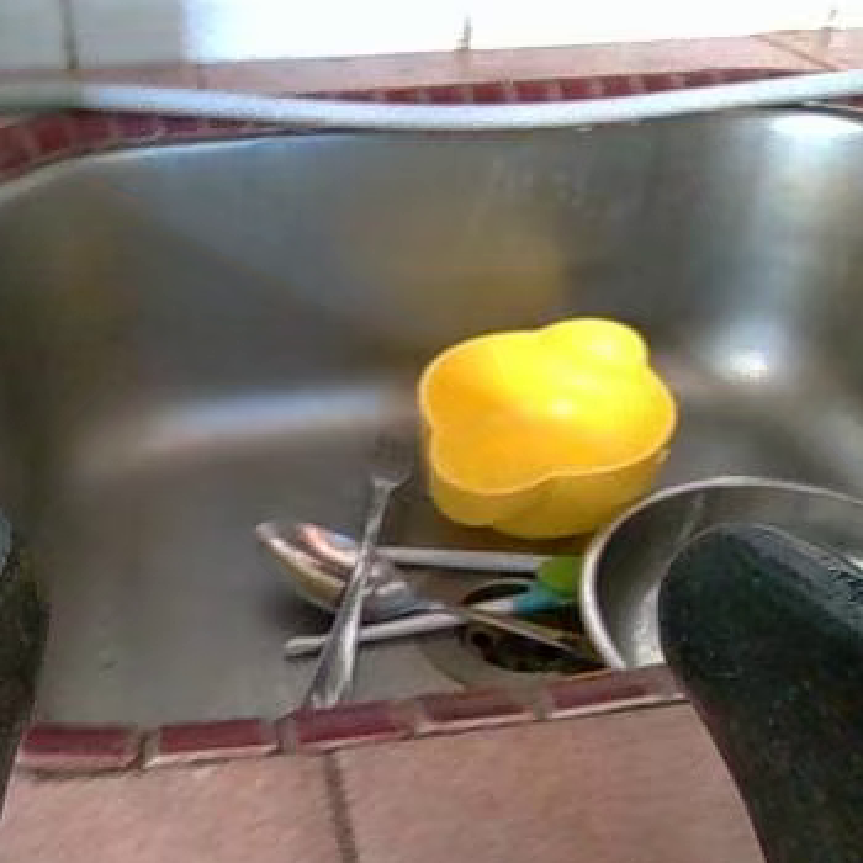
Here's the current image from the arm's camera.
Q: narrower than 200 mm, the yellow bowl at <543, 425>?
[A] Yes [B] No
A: [A] Yes
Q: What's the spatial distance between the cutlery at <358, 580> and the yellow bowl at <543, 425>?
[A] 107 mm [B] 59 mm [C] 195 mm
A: [A] 107 mm
